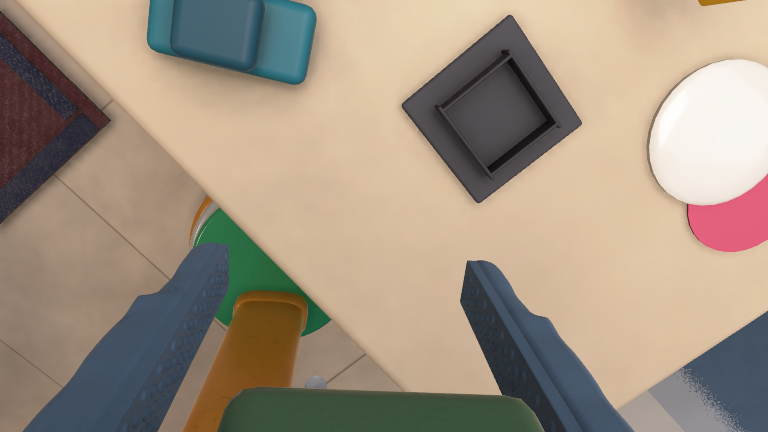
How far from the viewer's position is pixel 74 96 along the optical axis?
3.506 feet

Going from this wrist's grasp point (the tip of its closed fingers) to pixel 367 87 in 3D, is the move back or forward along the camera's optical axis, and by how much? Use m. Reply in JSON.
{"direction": "forward", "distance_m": 0.200}

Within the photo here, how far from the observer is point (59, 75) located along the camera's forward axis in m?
1.053

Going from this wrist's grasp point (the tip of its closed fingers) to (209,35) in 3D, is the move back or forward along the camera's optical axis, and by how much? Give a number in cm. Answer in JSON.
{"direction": "forward", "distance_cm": 13.9}

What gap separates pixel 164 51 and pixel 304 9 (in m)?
0.101

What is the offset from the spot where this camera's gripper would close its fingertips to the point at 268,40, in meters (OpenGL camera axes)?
(-0.067, 0.141, -0.162)

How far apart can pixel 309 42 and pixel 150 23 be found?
106mm

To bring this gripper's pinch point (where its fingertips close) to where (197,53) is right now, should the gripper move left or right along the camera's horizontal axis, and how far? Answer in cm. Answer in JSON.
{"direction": "left", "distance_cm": 10.8}

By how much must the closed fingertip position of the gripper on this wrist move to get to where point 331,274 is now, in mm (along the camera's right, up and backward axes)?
(-33, -30, -247)

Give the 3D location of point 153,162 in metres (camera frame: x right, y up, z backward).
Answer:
(-0.548, 0.127, -1.141)

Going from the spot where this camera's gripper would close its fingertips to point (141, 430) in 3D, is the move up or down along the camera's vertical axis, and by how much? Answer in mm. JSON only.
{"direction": "down", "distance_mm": 21}

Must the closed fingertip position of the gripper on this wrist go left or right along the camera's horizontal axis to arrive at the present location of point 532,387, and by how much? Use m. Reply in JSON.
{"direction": "right", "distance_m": 0.046}

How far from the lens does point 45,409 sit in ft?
0.273

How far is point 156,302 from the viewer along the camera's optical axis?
0.119m

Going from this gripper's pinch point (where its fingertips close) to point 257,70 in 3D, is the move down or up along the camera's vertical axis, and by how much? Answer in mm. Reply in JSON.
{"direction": "up", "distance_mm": 122}

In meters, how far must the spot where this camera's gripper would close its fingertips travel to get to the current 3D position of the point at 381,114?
0.230

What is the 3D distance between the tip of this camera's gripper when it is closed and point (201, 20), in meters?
0.223

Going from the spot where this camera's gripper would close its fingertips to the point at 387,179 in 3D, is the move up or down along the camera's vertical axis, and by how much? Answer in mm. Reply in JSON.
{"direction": "up", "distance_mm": 50}

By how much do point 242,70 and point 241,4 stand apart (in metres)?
0.040

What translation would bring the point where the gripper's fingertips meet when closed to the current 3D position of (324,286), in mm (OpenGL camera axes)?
(-39, -41, -250)
